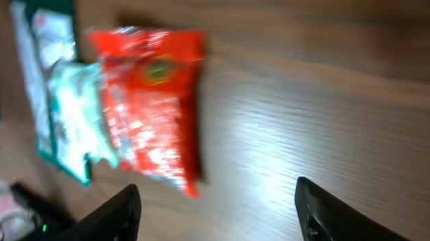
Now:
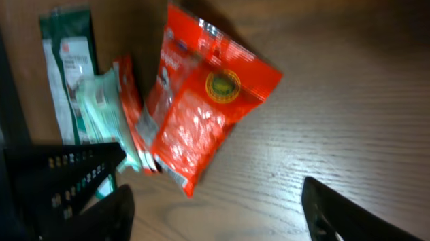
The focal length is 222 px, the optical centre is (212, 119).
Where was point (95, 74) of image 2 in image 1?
[77, 60]
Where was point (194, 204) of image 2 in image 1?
[168, 206]
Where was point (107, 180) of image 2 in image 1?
[83, 163]
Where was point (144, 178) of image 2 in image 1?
[121, 172]
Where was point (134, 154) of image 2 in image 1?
[113, 152]
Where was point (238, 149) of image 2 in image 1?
[218, 176]
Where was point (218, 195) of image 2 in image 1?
[192, 207]
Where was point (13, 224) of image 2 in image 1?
out of view
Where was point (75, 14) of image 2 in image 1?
out of view
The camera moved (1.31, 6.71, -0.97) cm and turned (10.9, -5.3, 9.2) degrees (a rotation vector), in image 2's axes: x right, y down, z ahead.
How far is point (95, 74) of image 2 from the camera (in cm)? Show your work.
Same point in image 1: (77, 60)
Lens distortion: small
Corrected for the turn = (77, 60) rotated by (-10.9, 5.3, -9.2) degrees = (102, 124)
Shift in y = 124 - 74 = 50 px
Pixels from centre = 124 - 119 = 5 px
Depth = (focal length · move down - pixels from centre · move ahead) / shift = (222 · 6.71 - 5 · (-0.97)) / 50 = (1489.62 - (-4.85)) / 50 = 1494.47 / 50 = 29.9 cm
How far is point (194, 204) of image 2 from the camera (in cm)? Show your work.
Same point in image 1: (168, 206)
Lens distortion: small
Corrected for the turn = (168, 206) rotated by (-10.9, 5.3, -9.2) degrees = (205, 263)
Shift in y = 263 - 204 = 59 px
Pixels from centre = 263 - 119 = 144 px
Depth = (focal length · move down - pixels from centre · move ahead) / shift = (222 · 6.71 - 144 · (-0.97)) / 59 = (1489.62 - (-139.68)) / 59 = 1629.3 / 59 = 27.6 cm
